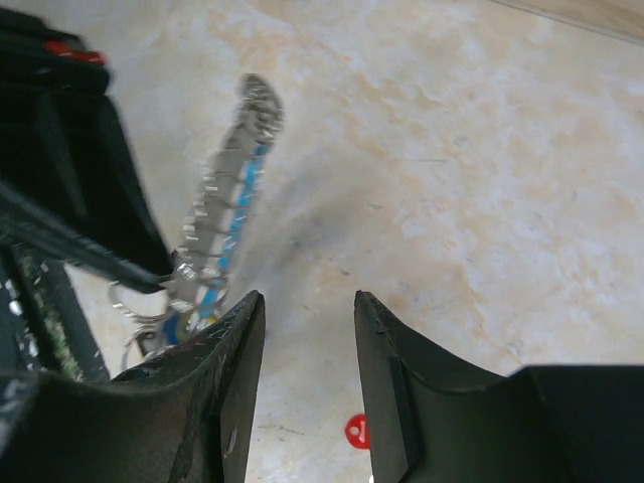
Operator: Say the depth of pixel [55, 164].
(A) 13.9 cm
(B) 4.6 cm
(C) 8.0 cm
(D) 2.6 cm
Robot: A
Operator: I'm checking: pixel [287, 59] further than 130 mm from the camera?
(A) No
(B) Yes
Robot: B
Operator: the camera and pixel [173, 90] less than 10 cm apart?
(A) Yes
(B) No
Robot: B
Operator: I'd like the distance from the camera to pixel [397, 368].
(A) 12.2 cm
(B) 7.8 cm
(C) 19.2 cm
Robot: B
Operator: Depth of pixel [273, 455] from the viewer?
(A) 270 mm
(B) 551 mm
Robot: A
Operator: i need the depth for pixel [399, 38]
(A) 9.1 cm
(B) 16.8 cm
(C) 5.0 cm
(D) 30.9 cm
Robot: D
